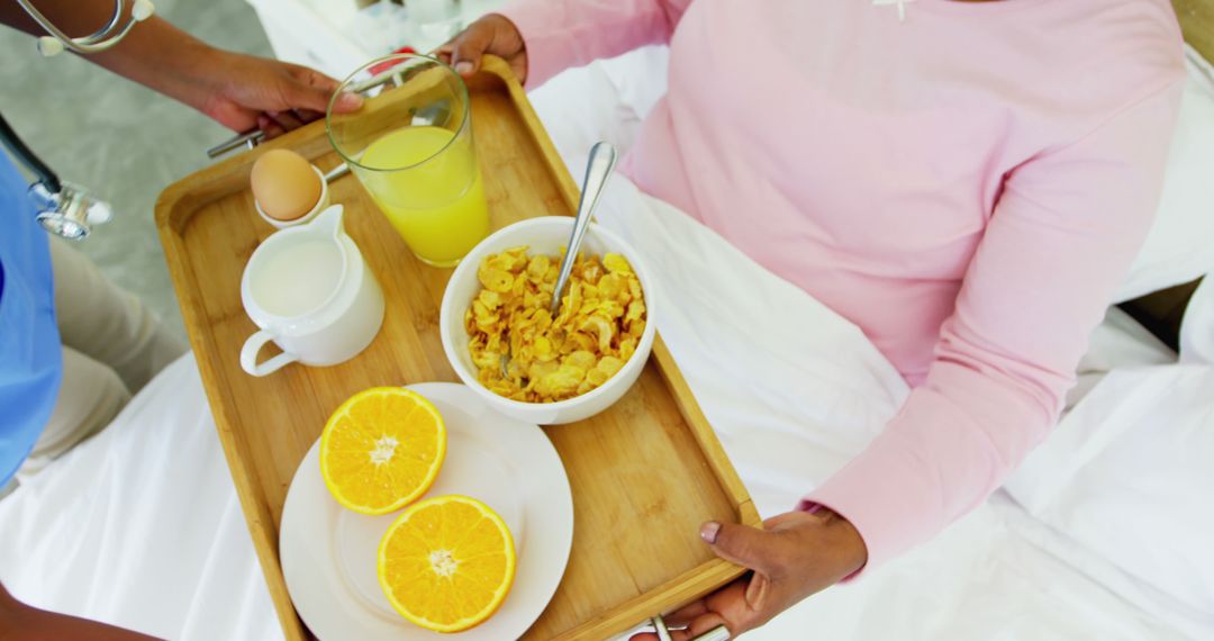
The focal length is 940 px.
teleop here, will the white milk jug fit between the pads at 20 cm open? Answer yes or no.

yes

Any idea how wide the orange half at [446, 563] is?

7.2 cm

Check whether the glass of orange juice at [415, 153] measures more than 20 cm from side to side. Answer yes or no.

no

